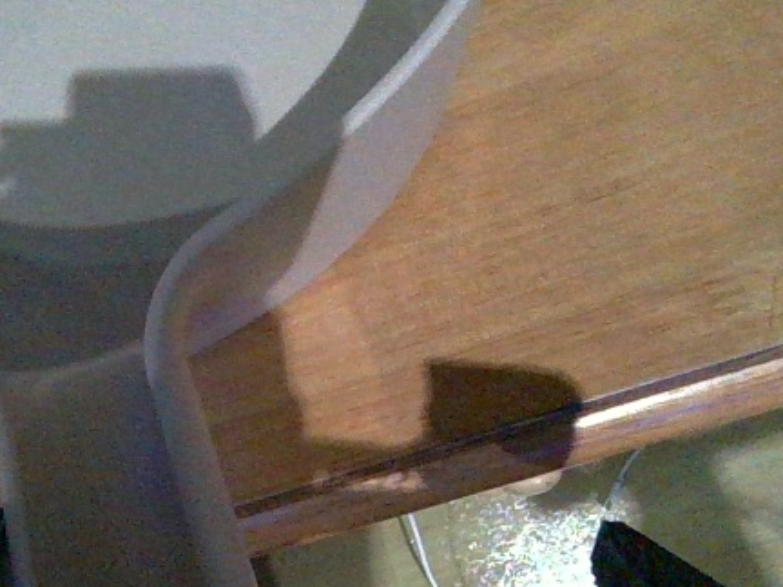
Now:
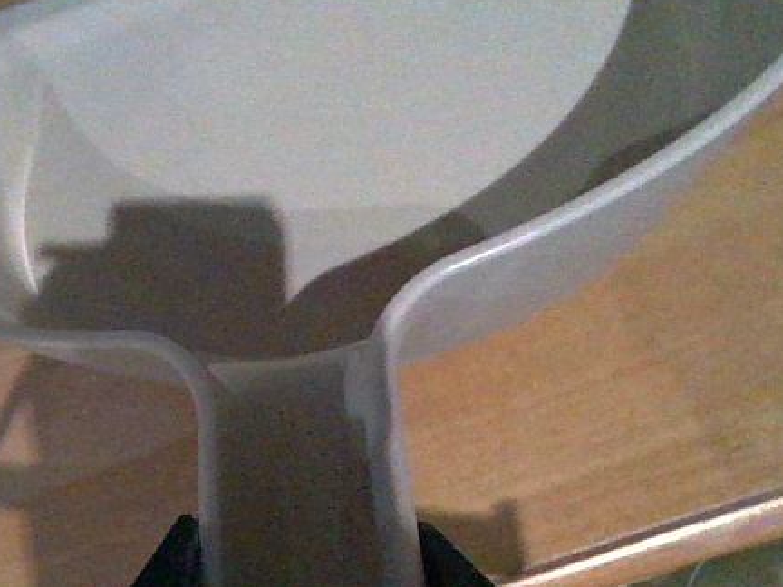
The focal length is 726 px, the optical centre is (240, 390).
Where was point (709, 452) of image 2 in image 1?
[683, 304]
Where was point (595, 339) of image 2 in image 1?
[551, 154]
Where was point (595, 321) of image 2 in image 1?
[553, 130]
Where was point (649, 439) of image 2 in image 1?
[608, 286]
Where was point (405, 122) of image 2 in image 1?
out of view
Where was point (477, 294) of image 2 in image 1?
moved
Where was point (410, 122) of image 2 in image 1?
out of view
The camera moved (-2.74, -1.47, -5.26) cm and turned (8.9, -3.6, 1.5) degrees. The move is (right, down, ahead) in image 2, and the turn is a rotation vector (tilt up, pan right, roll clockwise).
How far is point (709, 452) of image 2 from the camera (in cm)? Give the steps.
Match in image 1: (683, 304)
Lens distortion: small
Without the rotation = (683, 304) rotated by (-8.9, 3.6, -1.5) degrees = (743, 403)
Disparity in y = 403 - 452 = -49 px
Pixels from centre = 403 - 390 = 13 px
Depth = (focal length * move down - pixels from centre * move ahead) / disparity = (726 * (-1.47) - 13 * (-5.26)) / (-49) = (-1067.22 - (-68.38)) / (-49) = -998.84 / (-49) = 20.4 cm
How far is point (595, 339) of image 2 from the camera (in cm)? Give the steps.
Match in image 1: (551, 154)
Lens distortion: small
Without the rotation = (551, 154) rotated by (-8.9, 3.6, -1.5) degrees = (588, 260)
Disparity in y = 260 - 339 = -79 px
Pixels from centre = 260 - 390 = -130 px
Depth = (focal length * move down - pixels from centre * move ahead) / disparity = (726 * (-1.47) - (-130) * (-5.26)) / (-79) = (-1067.22 - 683.8) / (-79) = -1751.02 / (-79) = 22.2 cm
